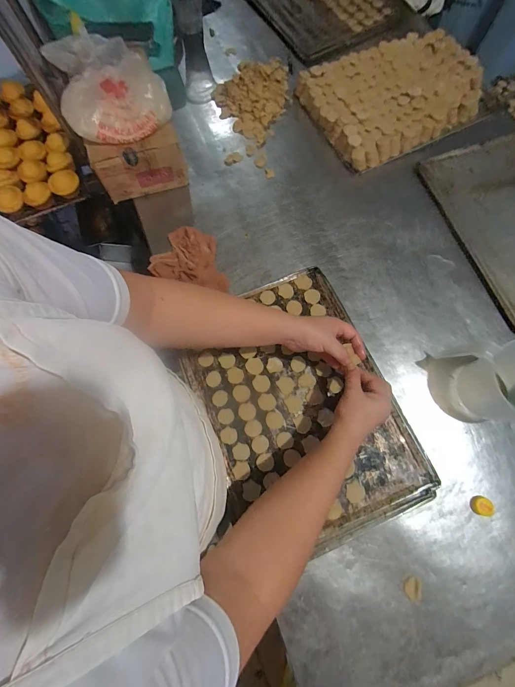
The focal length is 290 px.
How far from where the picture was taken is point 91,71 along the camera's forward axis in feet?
1.777

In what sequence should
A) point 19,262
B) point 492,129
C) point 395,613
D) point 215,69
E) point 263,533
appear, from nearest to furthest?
point 19,262 < point 263,533 < point 395,613 < point 492,129 < point 215,69

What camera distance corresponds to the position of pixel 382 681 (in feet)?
1.488

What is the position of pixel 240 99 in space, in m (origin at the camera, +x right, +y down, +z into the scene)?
(-0.044, -0.646, 0.781)

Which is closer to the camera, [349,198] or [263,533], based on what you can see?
[263,533]

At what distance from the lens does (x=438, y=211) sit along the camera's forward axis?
699 mm

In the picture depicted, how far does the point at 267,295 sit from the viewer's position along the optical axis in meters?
0.609

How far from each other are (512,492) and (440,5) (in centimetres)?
155.5

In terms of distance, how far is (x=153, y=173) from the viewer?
0.661 m

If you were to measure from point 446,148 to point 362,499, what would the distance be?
829 millimetres

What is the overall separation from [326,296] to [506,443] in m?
0.427

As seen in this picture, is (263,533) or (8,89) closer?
(263,533)

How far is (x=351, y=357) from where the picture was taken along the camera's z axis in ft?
1.625

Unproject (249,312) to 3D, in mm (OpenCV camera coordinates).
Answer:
(-12, -45, 432)

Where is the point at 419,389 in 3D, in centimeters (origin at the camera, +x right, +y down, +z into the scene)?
(31.8, 9.0, 57.8)

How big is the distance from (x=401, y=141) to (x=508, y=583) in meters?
0.922

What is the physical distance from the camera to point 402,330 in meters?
0.617

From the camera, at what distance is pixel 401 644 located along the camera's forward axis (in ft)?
1.515

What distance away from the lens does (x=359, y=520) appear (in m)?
0.488

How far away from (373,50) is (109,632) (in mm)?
1200

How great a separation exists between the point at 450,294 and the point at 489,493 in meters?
0.388

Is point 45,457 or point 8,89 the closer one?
point 45,457

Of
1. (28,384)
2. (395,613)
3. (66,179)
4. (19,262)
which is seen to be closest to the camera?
(28,384)
